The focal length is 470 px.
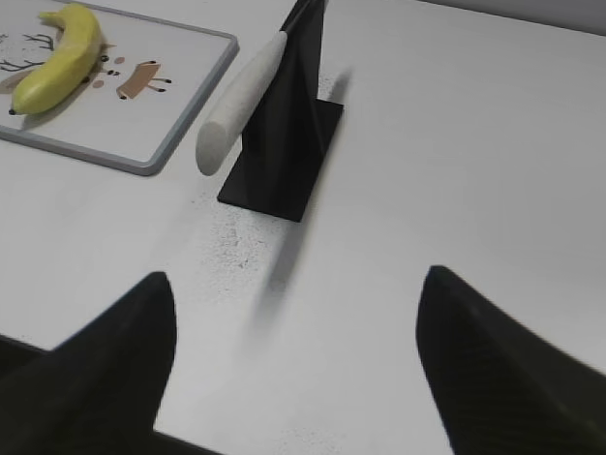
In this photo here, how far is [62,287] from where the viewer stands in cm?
37.7

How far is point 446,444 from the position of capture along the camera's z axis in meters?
0.320

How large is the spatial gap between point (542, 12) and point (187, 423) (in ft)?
2.000

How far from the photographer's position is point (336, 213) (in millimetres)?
423

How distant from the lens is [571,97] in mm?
511

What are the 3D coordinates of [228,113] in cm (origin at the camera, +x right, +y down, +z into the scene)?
(-4.4, -6.7, 27.7)

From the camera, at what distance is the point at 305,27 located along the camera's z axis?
368 mm

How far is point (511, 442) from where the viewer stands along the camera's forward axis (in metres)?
0.080

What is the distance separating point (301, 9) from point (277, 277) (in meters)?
0.221

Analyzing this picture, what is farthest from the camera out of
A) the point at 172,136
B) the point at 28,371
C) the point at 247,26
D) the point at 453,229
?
the point at 247,26

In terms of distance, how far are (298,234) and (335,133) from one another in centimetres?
12.8

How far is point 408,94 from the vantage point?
0.511 metres

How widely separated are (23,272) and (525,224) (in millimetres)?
420

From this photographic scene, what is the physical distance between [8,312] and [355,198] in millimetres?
292

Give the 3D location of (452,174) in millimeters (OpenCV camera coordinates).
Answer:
(142, -50, 449)

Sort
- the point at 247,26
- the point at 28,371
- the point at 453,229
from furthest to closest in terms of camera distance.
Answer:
the point at 247,26 > the point at 453,229 > the point at 28,371

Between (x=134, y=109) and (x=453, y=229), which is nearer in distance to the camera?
(x=453, y=229)

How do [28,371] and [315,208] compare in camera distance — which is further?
[315,208]

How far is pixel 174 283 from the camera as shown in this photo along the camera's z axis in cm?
38.1

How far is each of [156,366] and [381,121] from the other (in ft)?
1.391

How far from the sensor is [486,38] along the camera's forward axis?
56.8 cm

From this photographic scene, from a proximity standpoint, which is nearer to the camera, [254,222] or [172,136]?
[254,222]

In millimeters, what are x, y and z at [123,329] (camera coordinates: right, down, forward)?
(-33, 19, 89)
